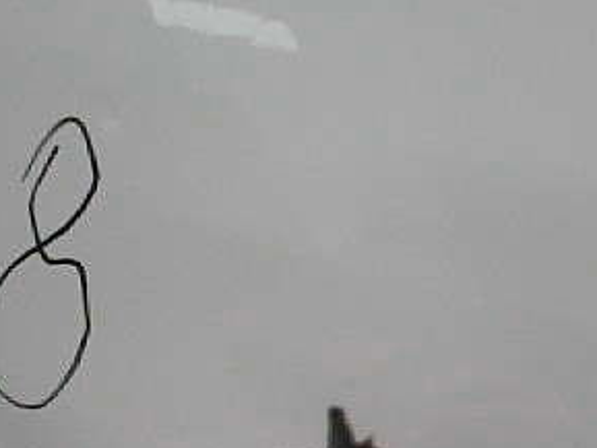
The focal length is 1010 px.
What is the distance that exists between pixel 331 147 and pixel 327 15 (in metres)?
0.050

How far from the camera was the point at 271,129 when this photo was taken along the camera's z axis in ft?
1.330

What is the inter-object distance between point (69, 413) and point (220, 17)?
187 mm

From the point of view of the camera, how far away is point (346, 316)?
0.390 m

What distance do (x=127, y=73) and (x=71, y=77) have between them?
2.9 centimetres

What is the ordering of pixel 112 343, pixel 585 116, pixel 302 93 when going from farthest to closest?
pixel 112 343, pixel 302 93, pixel 585 116

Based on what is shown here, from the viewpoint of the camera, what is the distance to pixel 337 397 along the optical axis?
0.392 m

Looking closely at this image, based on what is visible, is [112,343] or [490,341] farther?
[112,343]

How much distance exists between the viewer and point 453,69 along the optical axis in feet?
1.208

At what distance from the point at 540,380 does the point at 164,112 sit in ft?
0.621

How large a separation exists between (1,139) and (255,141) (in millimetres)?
130

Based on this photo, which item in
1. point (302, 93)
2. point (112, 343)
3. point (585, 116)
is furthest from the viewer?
point (112, 343)

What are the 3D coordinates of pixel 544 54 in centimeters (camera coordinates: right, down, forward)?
(8.5, -5.9, 35.3)

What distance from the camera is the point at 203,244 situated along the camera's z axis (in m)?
0.421

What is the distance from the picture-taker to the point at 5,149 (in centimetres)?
46.6

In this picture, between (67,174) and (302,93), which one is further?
(67,174)

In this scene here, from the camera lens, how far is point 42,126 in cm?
45.6

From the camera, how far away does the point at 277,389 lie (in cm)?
40.5

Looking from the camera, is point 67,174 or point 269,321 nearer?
point 269,321

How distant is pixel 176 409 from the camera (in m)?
0.428

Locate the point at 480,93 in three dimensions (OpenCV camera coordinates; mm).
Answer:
(65, -46, 364)

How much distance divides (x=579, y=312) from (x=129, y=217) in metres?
0.195

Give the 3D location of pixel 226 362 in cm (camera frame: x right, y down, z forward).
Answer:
(-3.0, 5.7, 41.6)
